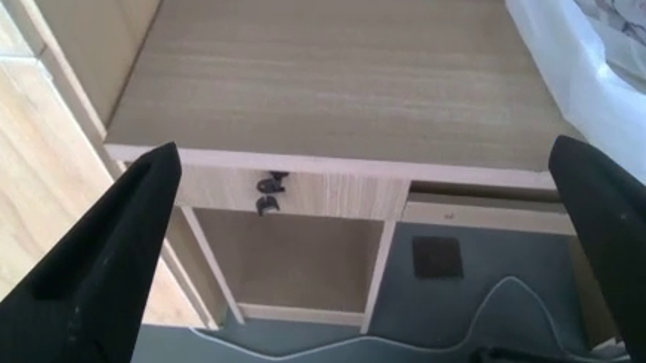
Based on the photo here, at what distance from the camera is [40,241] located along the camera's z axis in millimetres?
646

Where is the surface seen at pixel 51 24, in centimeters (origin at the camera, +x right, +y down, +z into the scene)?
(-20.7, -12.0, 36.8)

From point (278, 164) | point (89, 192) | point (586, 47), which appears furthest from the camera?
point (89, 192)

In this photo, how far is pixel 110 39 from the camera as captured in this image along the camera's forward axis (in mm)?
458

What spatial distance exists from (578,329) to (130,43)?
98.5cm

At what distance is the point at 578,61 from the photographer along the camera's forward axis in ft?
1.307

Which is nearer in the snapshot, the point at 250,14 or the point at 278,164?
the point at 278,164

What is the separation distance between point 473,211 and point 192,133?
1.000ft

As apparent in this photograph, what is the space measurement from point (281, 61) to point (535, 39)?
0.260 metres

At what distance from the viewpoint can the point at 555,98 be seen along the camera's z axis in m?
0.475

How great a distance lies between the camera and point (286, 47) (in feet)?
1.717

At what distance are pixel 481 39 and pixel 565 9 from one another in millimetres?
132

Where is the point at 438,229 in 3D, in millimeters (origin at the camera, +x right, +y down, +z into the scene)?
(268, 112, 1138)

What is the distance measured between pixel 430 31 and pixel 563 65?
0.506ft

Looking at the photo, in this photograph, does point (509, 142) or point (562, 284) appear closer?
point (509, 142)

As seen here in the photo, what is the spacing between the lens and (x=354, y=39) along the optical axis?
0.533 metres

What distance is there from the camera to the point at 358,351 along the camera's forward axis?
0.980 metres

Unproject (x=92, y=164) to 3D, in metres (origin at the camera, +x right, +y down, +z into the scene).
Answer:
(-0.229, -0.017, 0.482)

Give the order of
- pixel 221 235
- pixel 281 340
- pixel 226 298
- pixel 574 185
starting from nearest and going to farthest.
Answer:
pixel 574 185 → pixel 221 235 → pixel 226 298 → pixel 281 340

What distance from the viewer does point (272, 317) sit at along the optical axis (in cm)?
98.6

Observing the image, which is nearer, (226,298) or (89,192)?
(89,192)

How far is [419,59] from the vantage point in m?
0.517

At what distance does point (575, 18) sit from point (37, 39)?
428 mm
